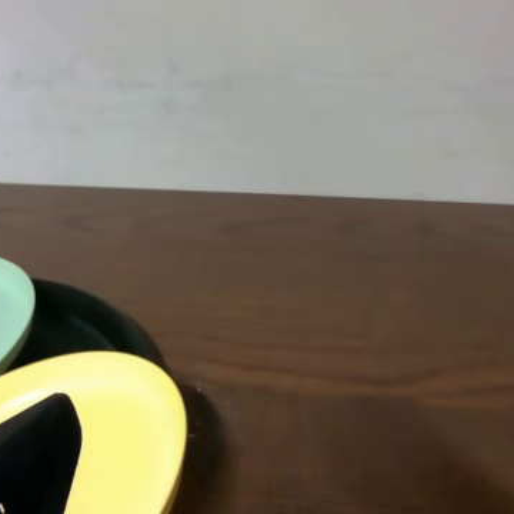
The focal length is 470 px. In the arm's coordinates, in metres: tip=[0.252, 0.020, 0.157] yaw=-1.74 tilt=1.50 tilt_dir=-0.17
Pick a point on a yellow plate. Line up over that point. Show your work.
Yellow plate: pixel (114, 407)
Spot straight below the gripper: below the image
Gap right in the image ≈ -0.108 m
Gap up in the image ≈ 0.133 m
Image right, in the arm's axes = (cos(yaw), sin(yaw)) = (cos(-1.74), sin(-1.74)) = (-0.168, -0.986)
Image up, in the arm's axes = (-sin(yaw), cos(yaw)) = (0.986, -0.168)
Move = gap right · image right + gap up · image up = -0.108 · (-0.168, -0.986) + 0.133 · (0.986, -0.168) = (0.149, 0.084) m
Goal = tip + move = (0.252, 0.020) + (0.149, 0.084) = (0.401, 0.104) m
Length of the move = √(0.149² + 0.084²) = 0.171 m
Lined up already (within 0.02 m)? 0.171 ≥ 0.02, so no
